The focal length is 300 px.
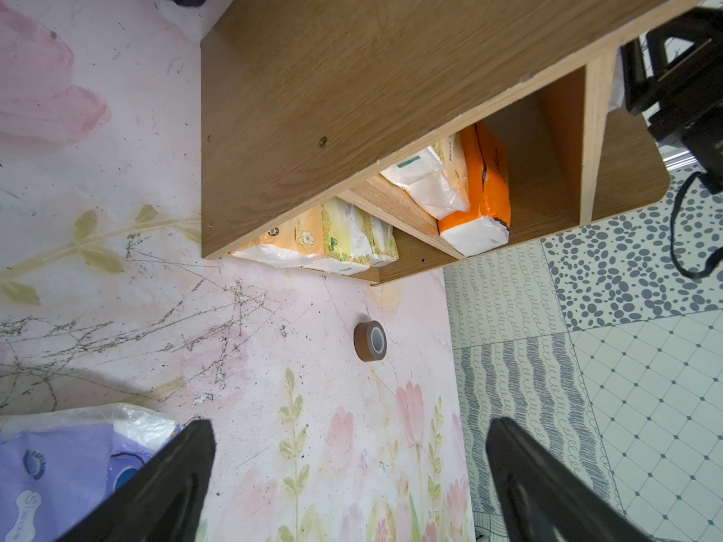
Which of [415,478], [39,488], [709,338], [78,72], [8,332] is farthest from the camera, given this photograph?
[709,338]

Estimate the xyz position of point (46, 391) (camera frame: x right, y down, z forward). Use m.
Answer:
(-0.202, 0.072, 0.188)

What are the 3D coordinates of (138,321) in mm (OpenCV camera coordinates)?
(-180, 38, 239)

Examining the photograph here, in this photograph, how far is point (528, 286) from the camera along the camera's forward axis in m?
0.841

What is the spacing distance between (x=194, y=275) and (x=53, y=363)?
11.5cm

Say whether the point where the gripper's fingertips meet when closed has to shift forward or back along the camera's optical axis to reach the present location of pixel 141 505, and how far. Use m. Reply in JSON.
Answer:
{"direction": "back", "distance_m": 0.033}

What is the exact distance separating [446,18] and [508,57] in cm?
4.7

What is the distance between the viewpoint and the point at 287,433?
1.088 feet

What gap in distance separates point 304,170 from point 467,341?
0.786 m

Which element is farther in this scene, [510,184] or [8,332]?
[510,184]

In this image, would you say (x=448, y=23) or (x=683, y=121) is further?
(x=683, y=121)

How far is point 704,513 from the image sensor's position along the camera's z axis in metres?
0.543

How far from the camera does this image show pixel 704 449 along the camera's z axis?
567 mm

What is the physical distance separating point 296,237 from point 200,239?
9.6cm

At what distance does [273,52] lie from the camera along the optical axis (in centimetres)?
26.3

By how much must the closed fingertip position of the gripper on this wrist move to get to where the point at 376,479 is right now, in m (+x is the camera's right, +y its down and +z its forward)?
(0.024, 0.226, 0.338)

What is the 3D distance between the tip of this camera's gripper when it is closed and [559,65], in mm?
166

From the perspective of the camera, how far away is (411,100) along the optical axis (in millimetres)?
176

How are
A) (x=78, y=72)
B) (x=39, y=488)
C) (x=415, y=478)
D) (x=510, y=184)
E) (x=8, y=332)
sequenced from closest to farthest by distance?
1. (x=39, y=488)
2. (x=8, y=332)
3. (x=78, y=72)
4. (x=510, y=184)
5. (x=415, y=478)

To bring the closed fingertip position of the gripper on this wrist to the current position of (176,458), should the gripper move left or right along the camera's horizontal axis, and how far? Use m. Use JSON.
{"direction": "left", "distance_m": 0.044}

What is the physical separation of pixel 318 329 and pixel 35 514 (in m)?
0.285

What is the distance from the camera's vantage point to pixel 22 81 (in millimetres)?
212

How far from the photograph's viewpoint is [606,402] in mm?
664

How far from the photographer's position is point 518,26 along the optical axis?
145 millimetres

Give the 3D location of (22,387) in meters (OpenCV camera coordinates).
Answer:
(-0.209, 0.067, 0.180)

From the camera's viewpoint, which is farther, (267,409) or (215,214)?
(267,409)

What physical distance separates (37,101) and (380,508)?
0.546 metres
